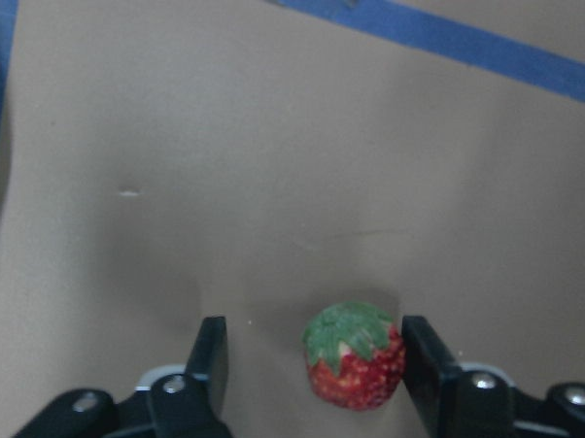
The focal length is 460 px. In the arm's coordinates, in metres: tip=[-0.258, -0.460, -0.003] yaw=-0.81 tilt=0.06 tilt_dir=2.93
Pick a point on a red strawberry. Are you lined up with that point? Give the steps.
Red strawberry: pixel (355, 349)
Spot straight below the gripper: (314, 341)
Error right in the picture ≈ 0.012 m
Error up in the picture ≈ 0.009 m
Picture right, in the arm's axes = (cos(yaw), sin(yaw)) = (cos(-0.81), sin(-0.81)) = (0.689, -0.724)
Picture up, in the arm's axes = (-sin(yaw), cos(yaw)) = (0.724, 0.689)
Move = error right × picture right + error up × picture up = 0.012 × (0.689, -0.724) + 0.009 × (0.724, 0.689) = (0.015, -0.002) m
Target = tip + move = (-0.258, -0.460) + (0.015, -0.002) = (-0.243, -0.462) m
Distance to move = √(0.015² + (-0.002)²) = 0.015 m
Lined up (within 0.02 m)? 0.015 < 0.02, so yes
